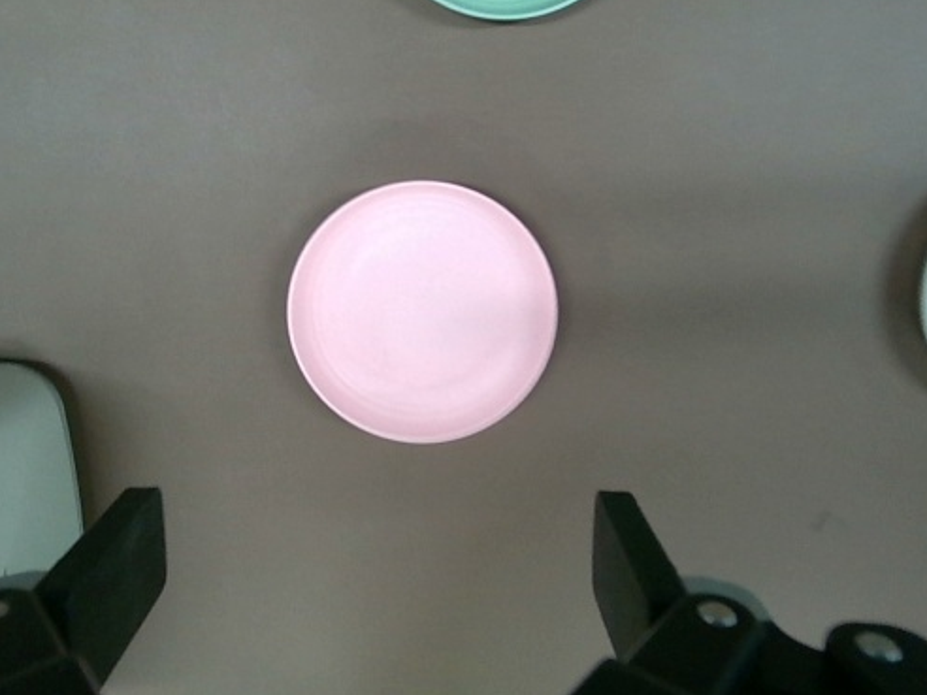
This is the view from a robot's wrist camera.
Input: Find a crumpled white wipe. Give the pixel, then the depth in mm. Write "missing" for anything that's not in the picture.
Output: missing
Input: Quick one: lateral offset from the jaws to the pink plate at (422, 311)? Write "missing" for anything that's not in the picture.
Output: 9 millimeters to the right.
